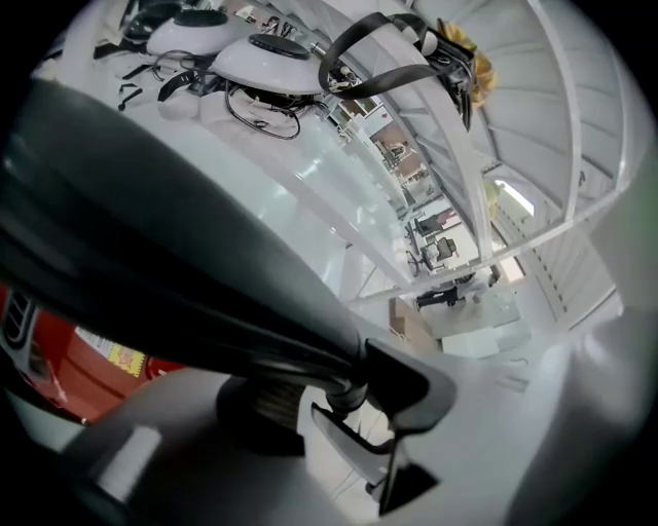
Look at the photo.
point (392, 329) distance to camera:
1.6 meters
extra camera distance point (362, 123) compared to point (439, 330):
0.7 meters
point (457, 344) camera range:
2.2 meters
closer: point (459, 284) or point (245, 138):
point (245, 138)
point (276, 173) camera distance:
0.4 meters
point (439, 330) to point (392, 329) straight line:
1.8 meters
